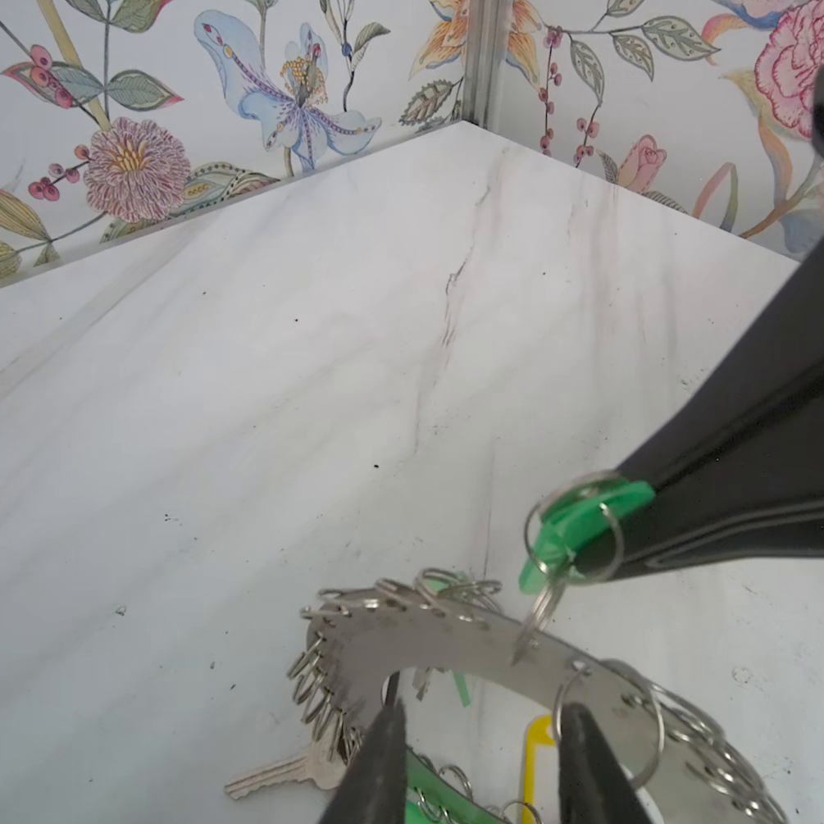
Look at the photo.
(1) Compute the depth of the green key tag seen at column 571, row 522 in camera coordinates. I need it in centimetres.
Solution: 10 cm
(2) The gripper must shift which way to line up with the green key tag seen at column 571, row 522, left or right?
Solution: right
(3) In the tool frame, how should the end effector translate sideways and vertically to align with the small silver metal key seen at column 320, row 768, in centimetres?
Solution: left: 6 cm and down: 13 cm
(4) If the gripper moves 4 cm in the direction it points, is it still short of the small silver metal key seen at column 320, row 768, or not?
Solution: yep
